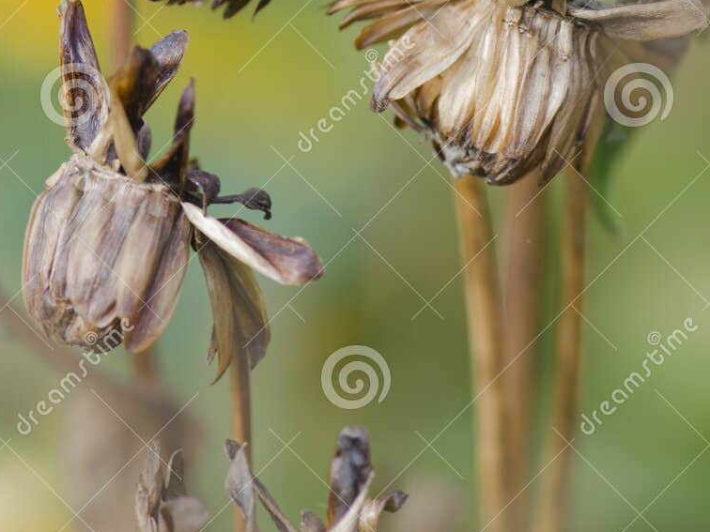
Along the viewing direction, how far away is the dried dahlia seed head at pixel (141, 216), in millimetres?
Approximately 195 mm
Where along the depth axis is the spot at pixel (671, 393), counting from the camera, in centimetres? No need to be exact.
Approximately 26 cm
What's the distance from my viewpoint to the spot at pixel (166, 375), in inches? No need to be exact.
Approximately 11 in
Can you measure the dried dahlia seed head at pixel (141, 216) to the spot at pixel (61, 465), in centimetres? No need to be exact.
Approximately 9 cm
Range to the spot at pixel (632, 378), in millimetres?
Approximately 266 mm
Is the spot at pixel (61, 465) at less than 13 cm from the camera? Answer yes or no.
No
